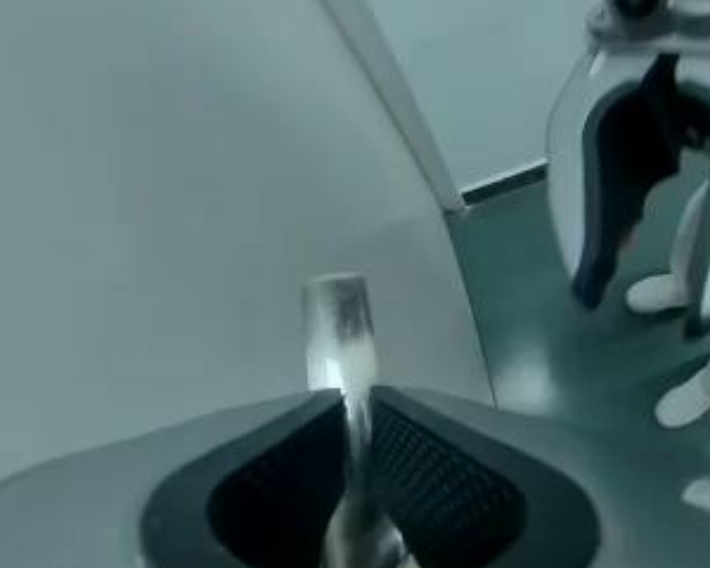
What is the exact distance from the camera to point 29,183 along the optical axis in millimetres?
86

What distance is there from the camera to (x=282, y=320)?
0.206 meters

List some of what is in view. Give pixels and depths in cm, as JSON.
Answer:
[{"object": "lever", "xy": [341, 356], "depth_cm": 12.3}]

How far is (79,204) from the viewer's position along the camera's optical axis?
0.337 feet

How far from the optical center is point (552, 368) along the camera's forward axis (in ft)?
2.689

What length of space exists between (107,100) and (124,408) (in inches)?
4.78

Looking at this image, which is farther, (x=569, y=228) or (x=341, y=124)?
(x=341, y=124)

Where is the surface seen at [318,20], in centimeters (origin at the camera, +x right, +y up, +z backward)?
(-5.8, 42.8, -48.2)

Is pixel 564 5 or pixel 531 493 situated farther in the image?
pixel 564 5

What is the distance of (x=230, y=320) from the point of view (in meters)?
0.165

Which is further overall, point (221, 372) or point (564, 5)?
point (564, 5)

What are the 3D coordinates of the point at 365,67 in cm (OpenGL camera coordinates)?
(2.7, 48.2, -70.4)

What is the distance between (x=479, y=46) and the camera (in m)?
0.690

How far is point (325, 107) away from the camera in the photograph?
382 millimetres

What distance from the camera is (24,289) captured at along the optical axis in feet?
0.268

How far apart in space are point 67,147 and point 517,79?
99.2 centimetres

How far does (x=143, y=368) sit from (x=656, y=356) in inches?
39.55

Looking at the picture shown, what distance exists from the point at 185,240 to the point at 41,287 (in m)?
0.068
